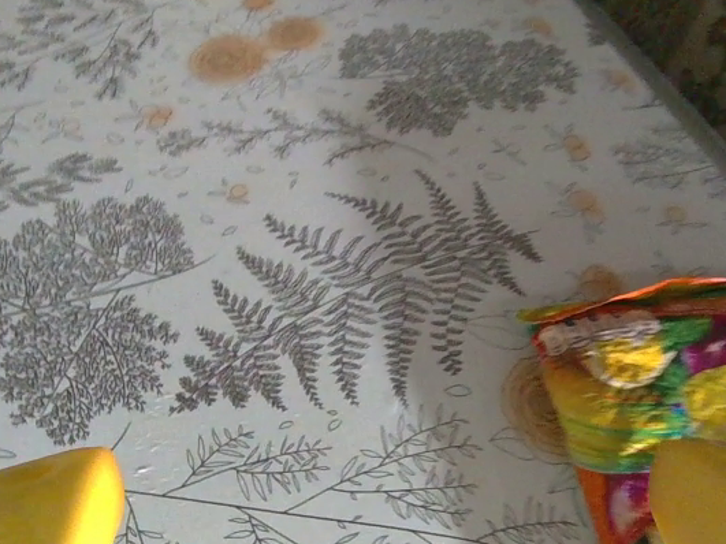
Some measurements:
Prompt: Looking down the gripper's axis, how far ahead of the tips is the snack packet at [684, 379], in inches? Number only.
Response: 2.9

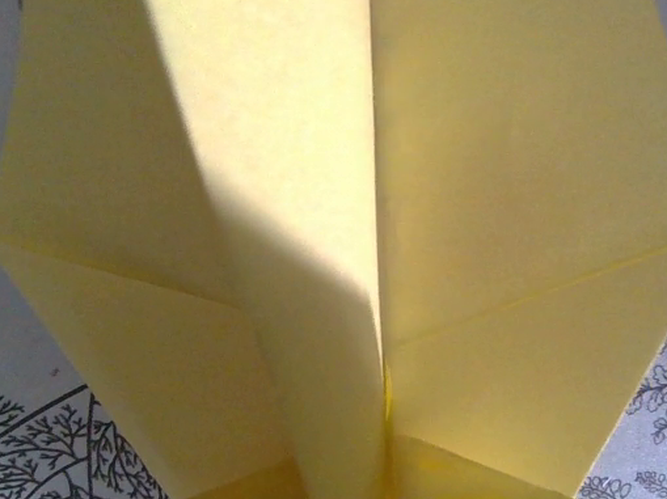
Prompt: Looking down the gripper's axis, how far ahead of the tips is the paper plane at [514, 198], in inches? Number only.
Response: 0.5

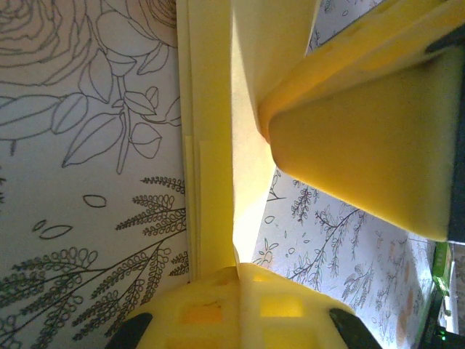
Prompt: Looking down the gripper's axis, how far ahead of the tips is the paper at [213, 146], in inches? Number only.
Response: 0.5

